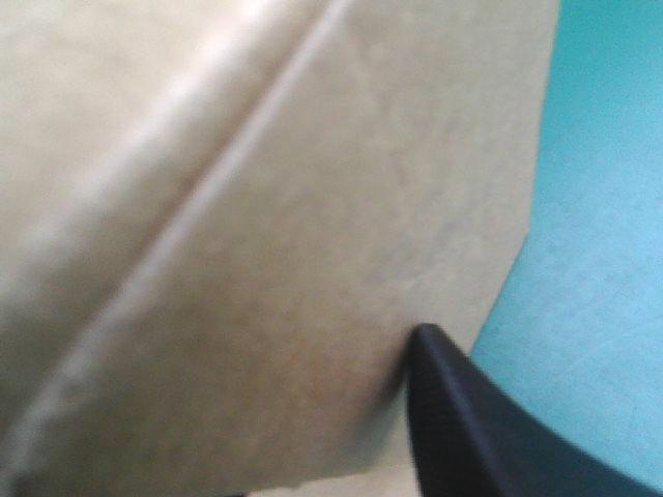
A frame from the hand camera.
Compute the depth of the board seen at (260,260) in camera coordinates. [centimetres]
about 5.3 centimetres
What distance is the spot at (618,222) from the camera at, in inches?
about 8.1 inches
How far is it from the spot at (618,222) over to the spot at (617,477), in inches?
about 6.6 inches
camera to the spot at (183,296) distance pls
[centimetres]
about 4.6 centimetres
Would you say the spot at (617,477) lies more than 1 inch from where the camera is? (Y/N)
Y
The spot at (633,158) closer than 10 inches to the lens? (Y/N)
Y
